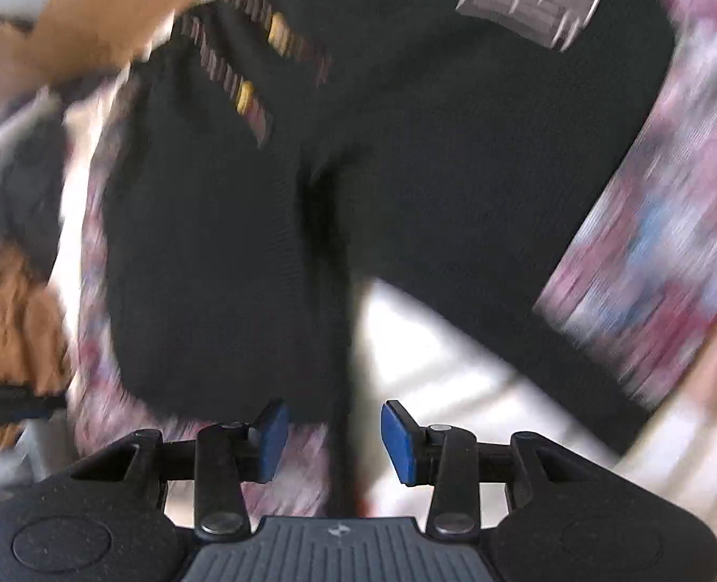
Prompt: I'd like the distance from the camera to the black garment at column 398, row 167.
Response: ~20.8 cm

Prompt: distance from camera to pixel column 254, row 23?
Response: ~28.7 cm

